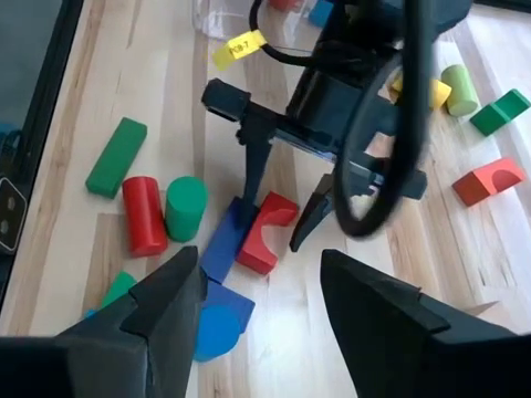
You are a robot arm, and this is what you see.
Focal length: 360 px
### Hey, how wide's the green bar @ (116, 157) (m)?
0.027 m

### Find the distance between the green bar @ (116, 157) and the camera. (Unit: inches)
12.1 in

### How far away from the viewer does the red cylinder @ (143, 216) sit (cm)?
27.6 cm

